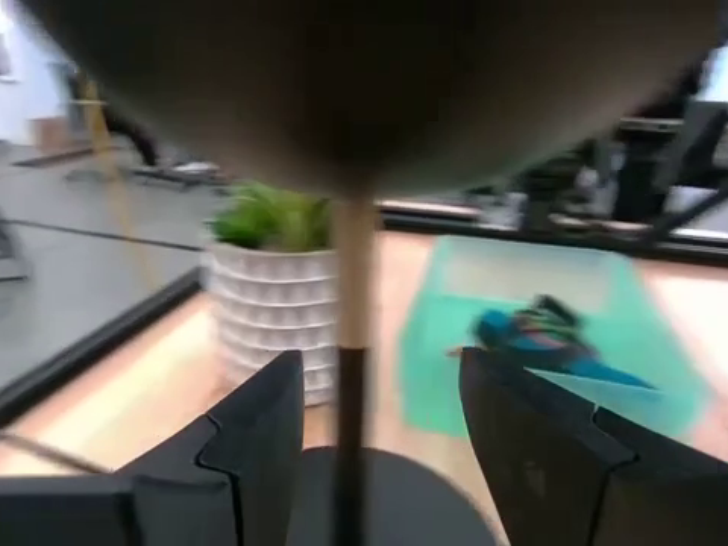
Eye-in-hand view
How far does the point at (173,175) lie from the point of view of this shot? 3989 millimeters.
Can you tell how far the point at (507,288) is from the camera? 528 millimeters.
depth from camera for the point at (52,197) 3555 millimeters.
